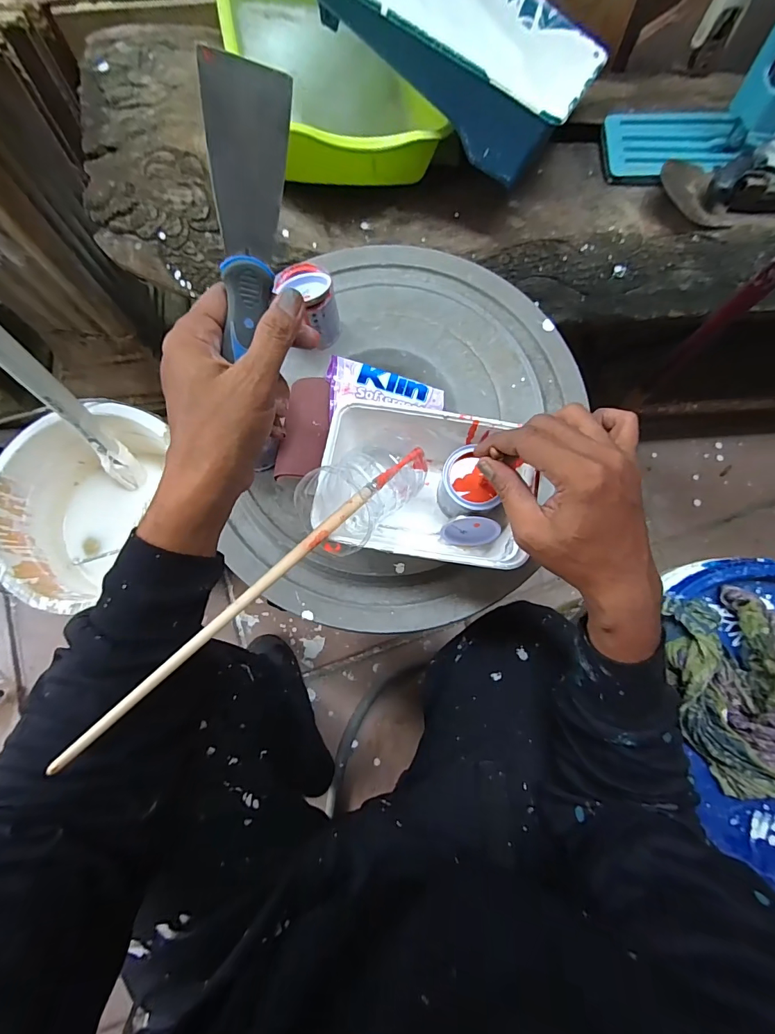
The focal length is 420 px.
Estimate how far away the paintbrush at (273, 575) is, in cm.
29.7
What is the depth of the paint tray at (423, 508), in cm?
37.3
